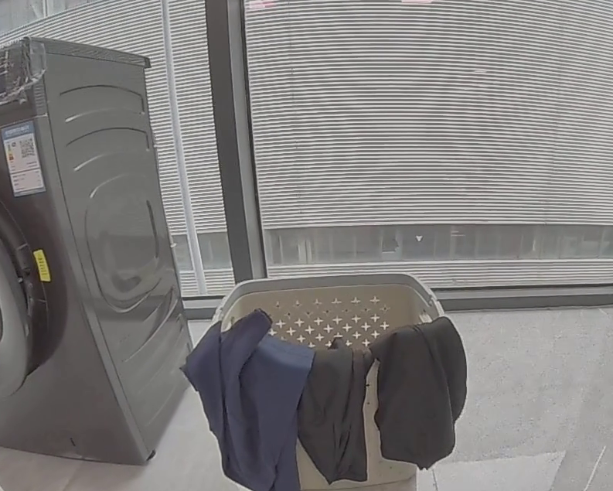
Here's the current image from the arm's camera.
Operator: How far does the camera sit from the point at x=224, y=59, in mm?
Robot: 1095
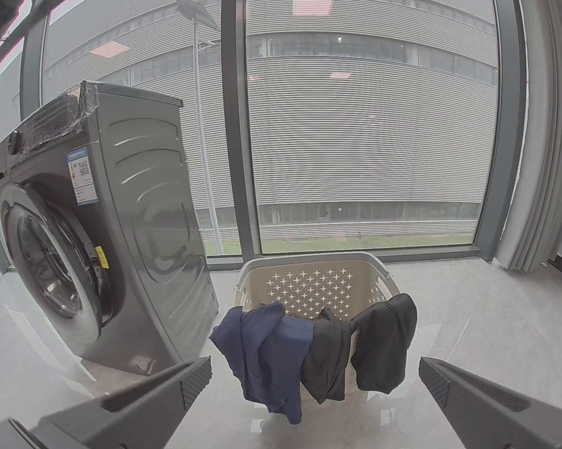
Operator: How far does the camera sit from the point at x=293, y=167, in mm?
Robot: 1110
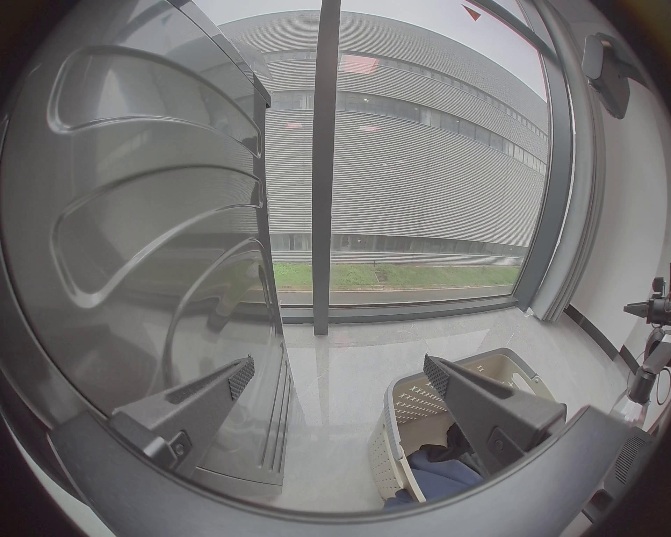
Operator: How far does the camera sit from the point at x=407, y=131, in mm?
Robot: 605
